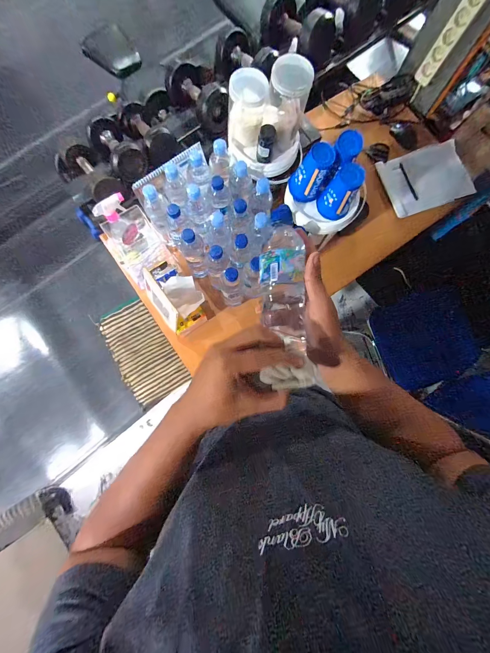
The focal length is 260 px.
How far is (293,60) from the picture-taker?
0.57 m

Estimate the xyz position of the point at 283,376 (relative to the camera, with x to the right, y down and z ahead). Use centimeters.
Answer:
(4.3, 5.6, 29.6)

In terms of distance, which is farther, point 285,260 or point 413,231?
point 413,231

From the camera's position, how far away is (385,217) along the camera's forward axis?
957mm

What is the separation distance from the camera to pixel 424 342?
115.1 cm

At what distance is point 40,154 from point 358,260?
2.52 meters

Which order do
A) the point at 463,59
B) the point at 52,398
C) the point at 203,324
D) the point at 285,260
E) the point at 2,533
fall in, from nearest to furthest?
the point at 285,260 → the point at 203,324 → the point at 463,59 → the point at 2,533 → the point at 52,398

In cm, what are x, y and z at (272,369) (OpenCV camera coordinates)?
(3.1, 4.9, 29.7)

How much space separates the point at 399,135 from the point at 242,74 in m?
0.77

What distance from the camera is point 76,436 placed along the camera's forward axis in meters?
1.62

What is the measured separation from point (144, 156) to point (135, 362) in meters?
1.15

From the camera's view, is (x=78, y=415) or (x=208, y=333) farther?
(x=78, y=415)

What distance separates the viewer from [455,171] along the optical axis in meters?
1.02

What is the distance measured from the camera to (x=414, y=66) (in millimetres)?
1080

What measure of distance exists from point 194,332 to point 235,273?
0.815ft

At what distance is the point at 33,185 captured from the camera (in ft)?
6.88

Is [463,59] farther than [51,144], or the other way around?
[51,144]

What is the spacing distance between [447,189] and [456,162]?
11.7 centimetres

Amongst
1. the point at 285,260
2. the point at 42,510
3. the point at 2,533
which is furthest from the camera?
the point at 42,510

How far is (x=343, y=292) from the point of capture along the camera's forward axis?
1781 mm

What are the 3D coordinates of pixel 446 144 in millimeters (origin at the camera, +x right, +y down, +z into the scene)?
(828, -751, 1084)

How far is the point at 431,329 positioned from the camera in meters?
1.12

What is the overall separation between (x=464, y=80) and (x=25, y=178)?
2.76 metres
